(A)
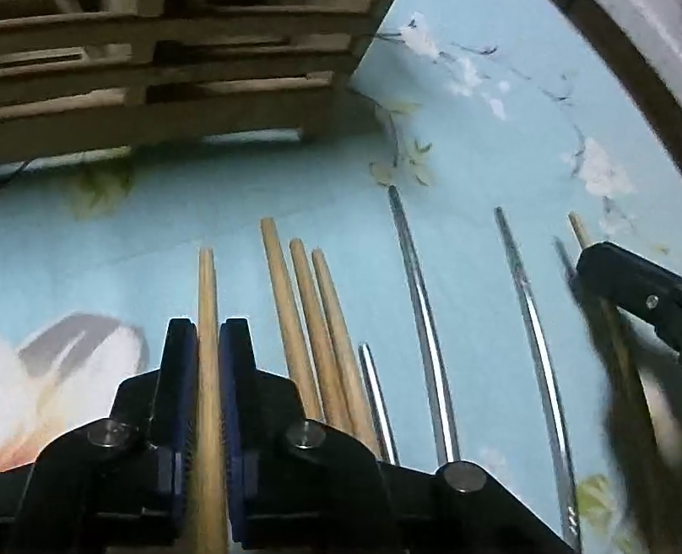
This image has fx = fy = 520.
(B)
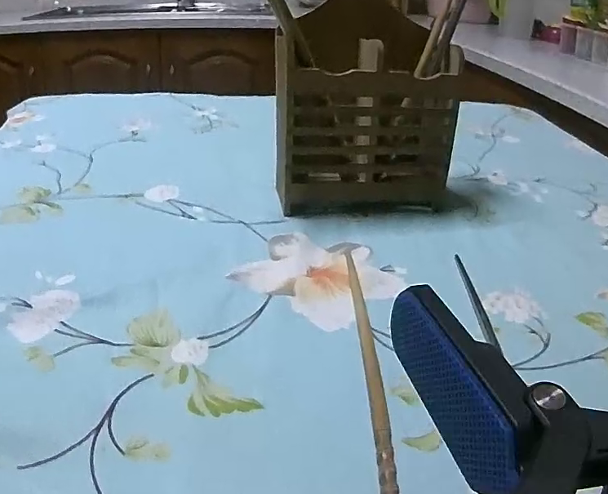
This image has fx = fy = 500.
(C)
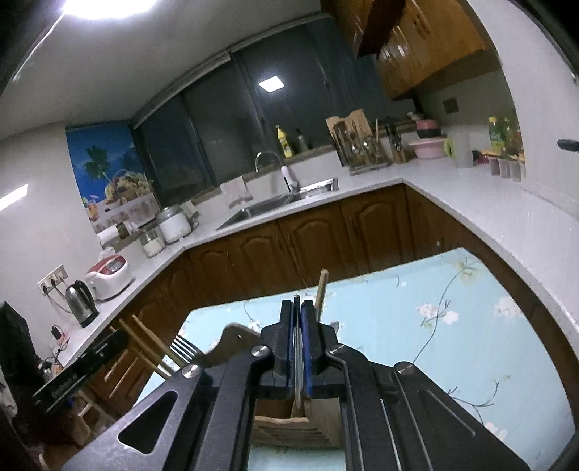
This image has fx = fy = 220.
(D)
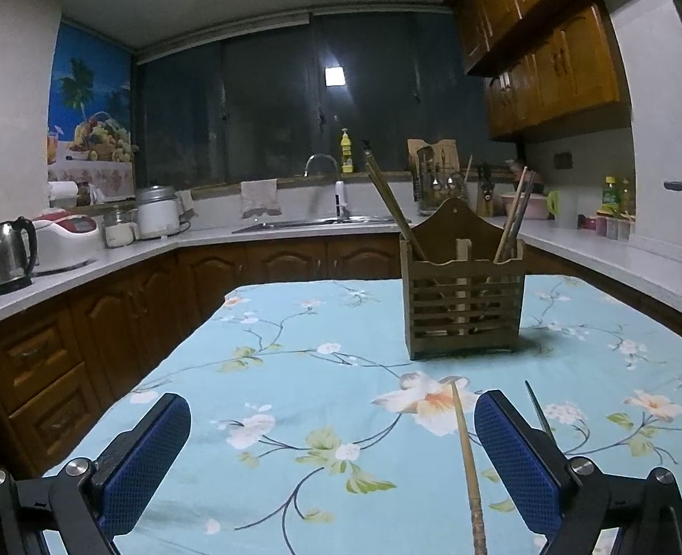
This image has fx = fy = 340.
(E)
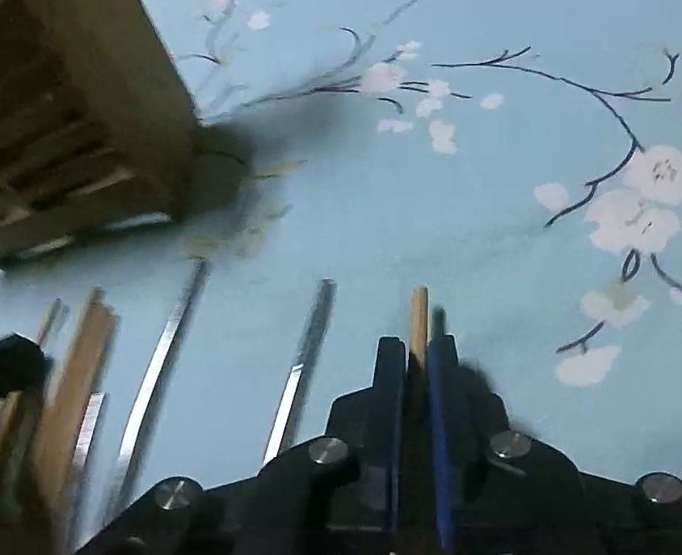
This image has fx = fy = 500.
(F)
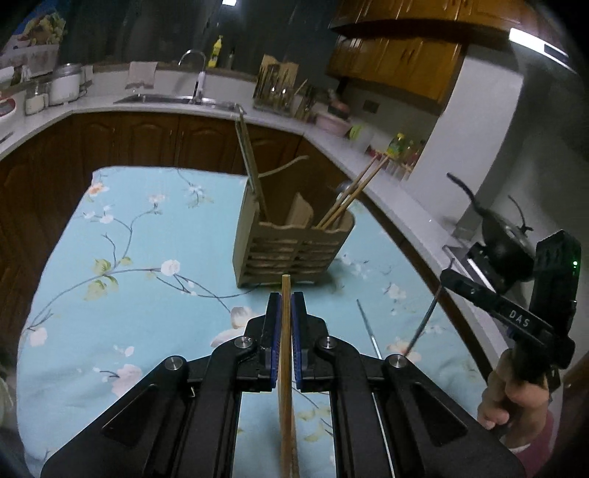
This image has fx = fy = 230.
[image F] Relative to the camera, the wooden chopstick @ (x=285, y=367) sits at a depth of 10 cm.
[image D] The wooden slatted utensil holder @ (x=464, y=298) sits 37 cm from the camera.
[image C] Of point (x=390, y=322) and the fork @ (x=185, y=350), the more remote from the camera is point (x=390, y=322).
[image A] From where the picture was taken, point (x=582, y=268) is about 20 cm away.
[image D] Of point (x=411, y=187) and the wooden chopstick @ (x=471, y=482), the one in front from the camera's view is the wooden chopstick @ (x=471, y=482).
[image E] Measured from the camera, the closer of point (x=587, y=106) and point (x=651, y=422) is point (x=651, y=422).
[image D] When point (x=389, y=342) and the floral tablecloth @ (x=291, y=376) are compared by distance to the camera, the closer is the floral tablecloth @ (x=291, y=376).
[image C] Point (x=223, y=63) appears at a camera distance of 138 cm.
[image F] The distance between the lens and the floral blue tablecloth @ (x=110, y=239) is 29 cm.
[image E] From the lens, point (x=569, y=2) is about 19 cm away.
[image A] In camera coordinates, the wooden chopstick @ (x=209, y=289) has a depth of 14 cm.
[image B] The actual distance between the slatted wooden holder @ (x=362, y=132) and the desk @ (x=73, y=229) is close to 23 cm.
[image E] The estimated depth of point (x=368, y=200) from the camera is 17 cm.
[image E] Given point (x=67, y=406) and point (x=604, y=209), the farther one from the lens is point (x=67, y=406).
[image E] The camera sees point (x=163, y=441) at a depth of 15 cm.
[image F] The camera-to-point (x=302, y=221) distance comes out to 29 cm.
